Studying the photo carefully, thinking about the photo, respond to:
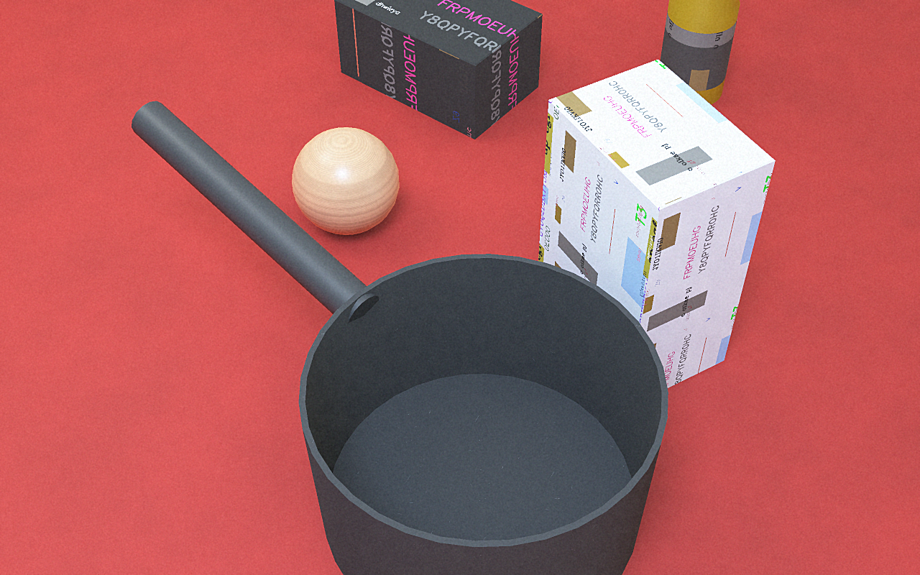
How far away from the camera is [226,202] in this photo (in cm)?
60.5

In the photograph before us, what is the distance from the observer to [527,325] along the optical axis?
0.623 m

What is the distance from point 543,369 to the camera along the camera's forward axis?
642 mm

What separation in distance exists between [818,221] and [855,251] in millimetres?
33

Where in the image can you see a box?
(655, 208)

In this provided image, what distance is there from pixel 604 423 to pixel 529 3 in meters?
0.414

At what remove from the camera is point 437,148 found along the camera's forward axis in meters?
0.797

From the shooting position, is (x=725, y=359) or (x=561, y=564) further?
(x=725, y=359)

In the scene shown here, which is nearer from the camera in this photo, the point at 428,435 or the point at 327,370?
the point at 327,370

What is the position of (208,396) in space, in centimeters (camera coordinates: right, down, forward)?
(-14.1, 6.1, 65.2)

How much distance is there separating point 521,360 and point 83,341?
25.7cm

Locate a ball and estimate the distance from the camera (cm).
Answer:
(345,180), 69.2 cm

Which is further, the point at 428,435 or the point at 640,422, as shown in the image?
the point at 428,435

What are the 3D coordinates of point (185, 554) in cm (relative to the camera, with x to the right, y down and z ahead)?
(-13.8, 13.4, 58.4)

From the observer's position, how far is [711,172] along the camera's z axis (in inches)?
21.67

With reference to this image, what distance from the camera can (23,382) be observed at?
66.0 centimetres

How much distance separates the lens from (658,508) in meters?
0.601

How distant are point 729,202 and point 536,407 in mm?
160

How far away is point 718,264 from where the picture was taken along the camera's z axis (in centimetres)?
59.4
